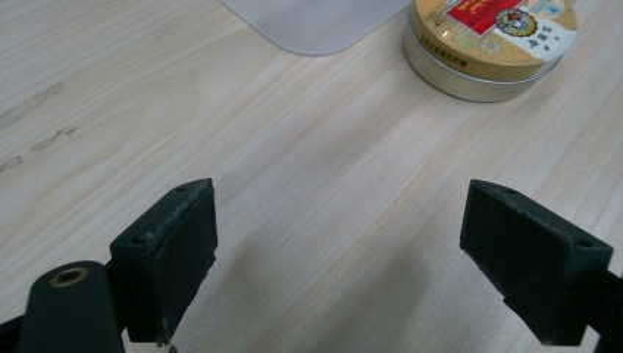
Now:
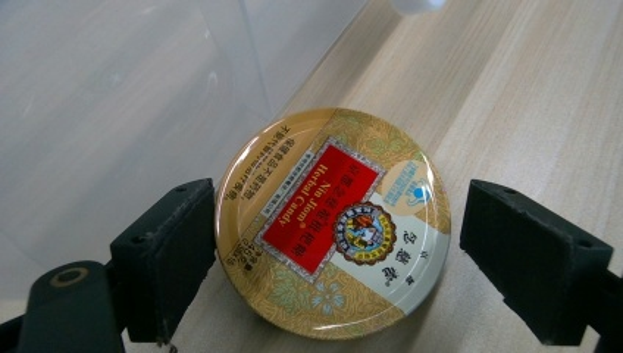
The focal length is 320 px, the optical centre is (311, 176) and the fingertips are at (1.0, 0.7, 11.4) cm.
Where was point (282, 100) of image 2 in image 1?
out of view
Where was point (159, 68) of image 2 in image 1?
out of view
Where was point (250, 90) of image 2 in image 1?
out of view
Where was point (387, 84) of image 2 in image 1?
out of view
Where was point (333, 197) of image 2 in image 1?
[494, 3]
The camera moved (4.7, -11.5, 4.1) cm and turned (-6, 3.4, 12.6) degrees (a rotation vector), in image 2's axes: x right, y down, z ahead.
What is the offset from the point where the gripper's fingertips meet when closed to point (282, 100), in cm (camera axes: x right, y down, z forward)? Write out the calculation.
Match in image 1: out of view, so can't triangulate
Depth by eye ≈ 13.7 cm
Right of the camera = (x − centre x) × depth ÷ focal length = (282 − 311) × 13.7 ÷ 320 = -1.2 cm
Down from the camera = (y − centre y) × depth ÷ focal length = (100 − 176) × 13.7 ÷ 320 = -3.3 cm
Offset = (right, down, depth) − fingertips = (-1.2, -3.3, 13.7) − (1.0, 0.7, 11.4) = (-2.2, -4.0, 2.3) cm
If I closed now, would that point be between the fingertips? no
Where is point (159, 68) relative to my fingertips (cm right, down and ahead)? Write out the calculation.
Match in image 1: out of view, so can't triangulate
Depth by eye ≈ 14.4 cm
Right of the camera = (x − centre x) × depth ÷ focal length = (159 − 311) × 14.4 ÷ 320 = -6.8 cm
Down from the camera = (y − centre y) × depth ÷ focal length = (68 − 176) × 14.4 ÷ 320 = -4.9 cm
Offset = (right, down, depth) − fingertips = (-6.8, -4.9, 14.4) − (1.0, 0.7, 11.4) = (-7.8, -5.6, 3.0) cm
If I closed now, would that point be between the fingertips? no
